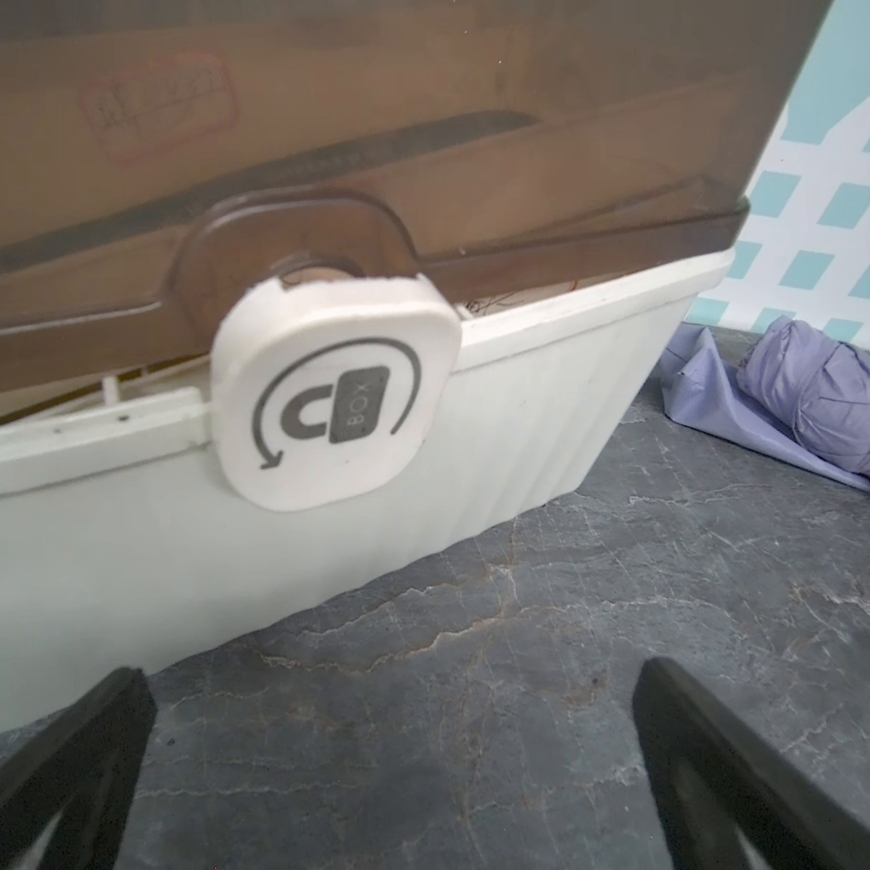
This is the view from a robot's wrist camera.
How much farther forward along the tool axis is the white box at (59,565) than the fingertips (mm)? 20 mm
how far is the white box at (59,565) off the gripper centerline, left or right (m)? left 0.07 m
